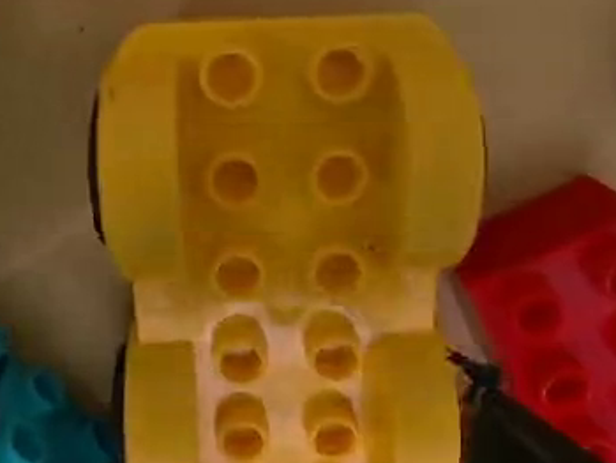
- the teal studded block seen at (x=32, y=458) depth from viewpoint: 118 millimeters.
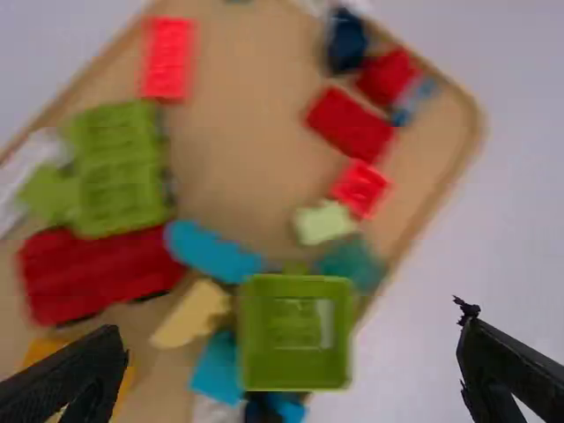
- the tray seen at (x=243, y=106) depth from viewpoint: 264 millimeters.
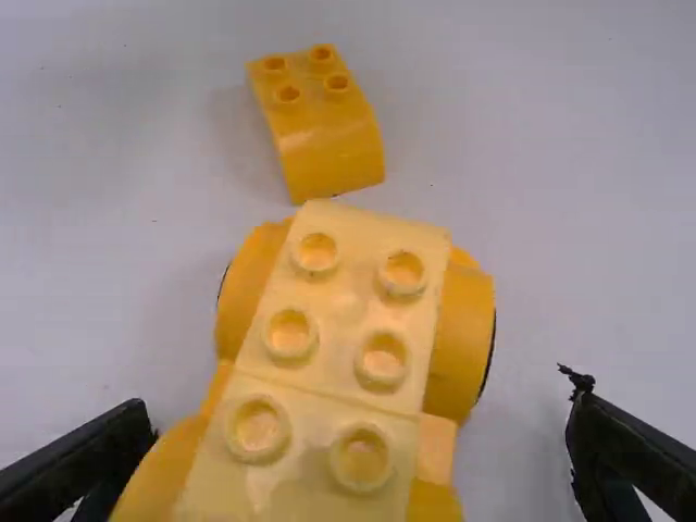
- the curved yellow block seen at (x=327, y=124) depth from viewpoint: 126 millimeters.
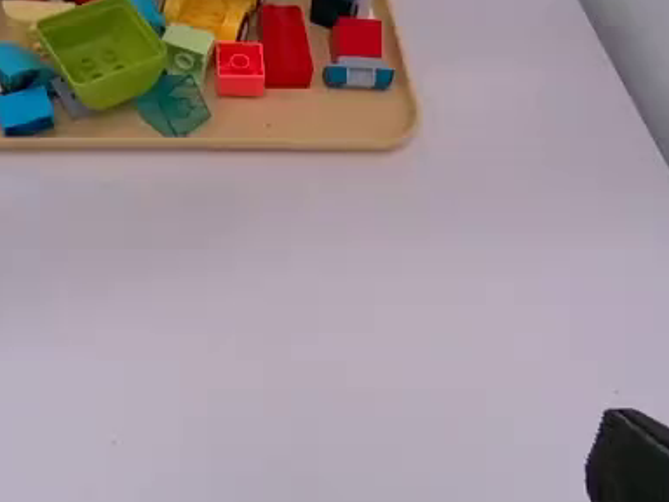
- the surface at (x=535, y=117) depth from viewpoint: 514 millimeters.
